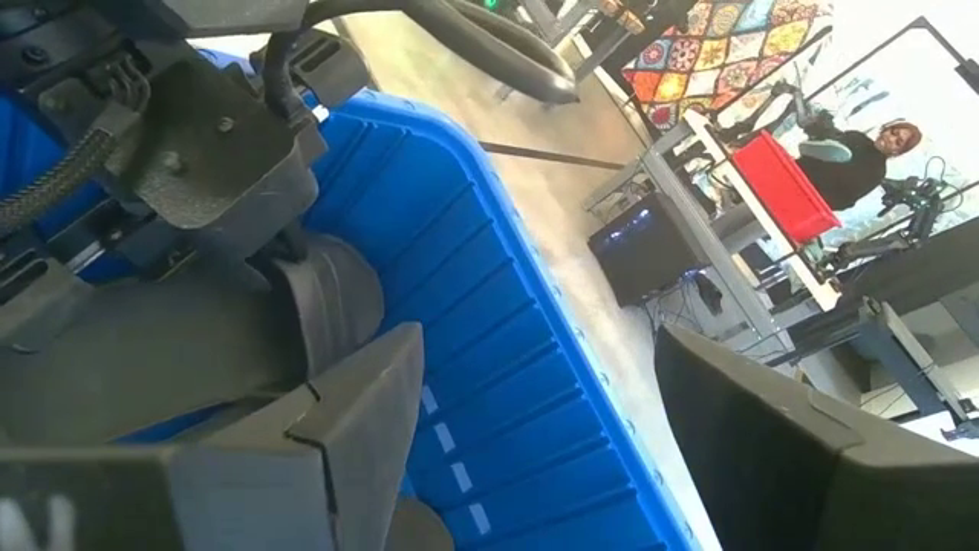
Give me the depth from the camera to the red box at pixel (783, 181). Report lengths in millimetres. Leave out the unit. 2456
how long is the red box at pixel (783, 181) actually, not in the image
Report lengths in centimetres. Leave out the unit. 58.4
